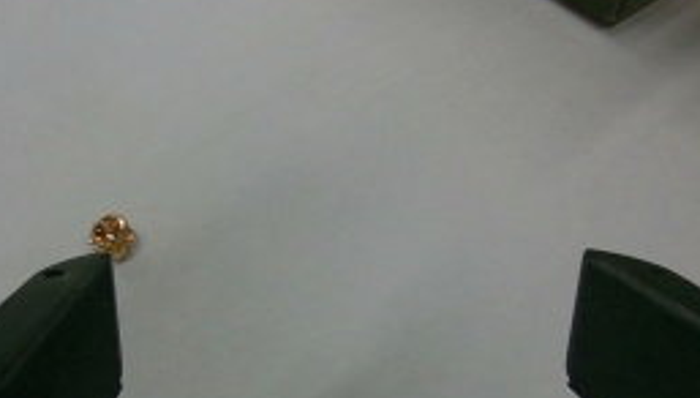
Input: Quick check: how far is pixel <428, 104> from pixel <439, 211>? Report lengths in centimetres. Just the number.
Output: 4.5
Input: Find the depth of pixel <426, 203>. Report lengths in centimetres. Just the number.
Output: 18.8
Input: How far off is pixel <58, 219> from whoever took this picture? Report lengths in centimetres. Just the number.
Output: 18.4
Input: does pixel <64, 246> sit further than 30 cm away from the lens
Output: no
Input: How far into the scene is pixel <439, 211>, counting from the camera? Report lengths in centimetres. Just the number.
Output: 18.7
Input: what depth is pixel <428, 104> at
Report lengths in centimetres. Just the number.
Output: 21.3
Input: Pixel <260, 126> further away than pixel <371, 323>?
Output: yes
Input: In three-dimensional space, how far apart are pixel <58, 219> and pixel <260, 126>? Report lengths in centimetres. Just the number.
Output: 7.4
